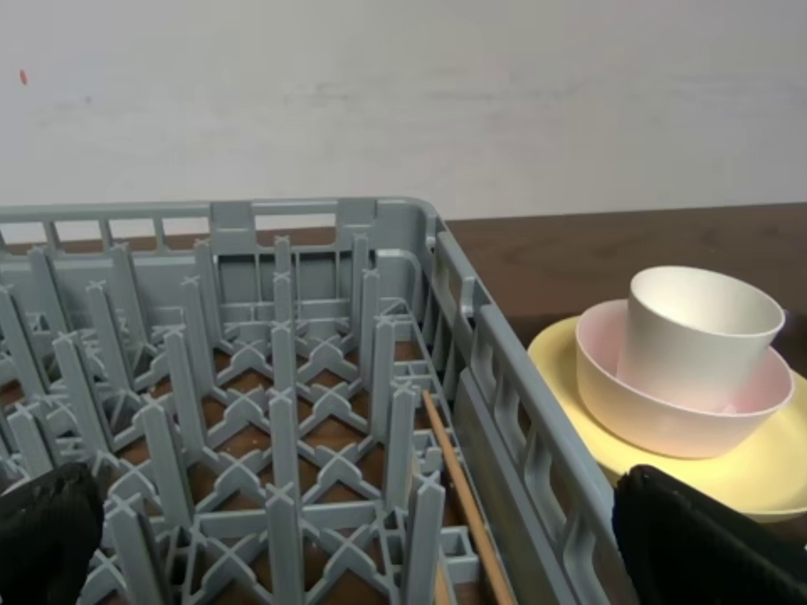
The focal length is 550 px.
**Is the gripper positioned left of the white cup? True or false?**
True

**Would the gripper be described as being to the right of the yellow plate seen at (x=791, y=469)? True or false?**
False

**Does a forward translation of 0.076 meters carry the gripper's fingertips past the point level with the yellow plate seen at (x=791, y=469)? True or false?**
False

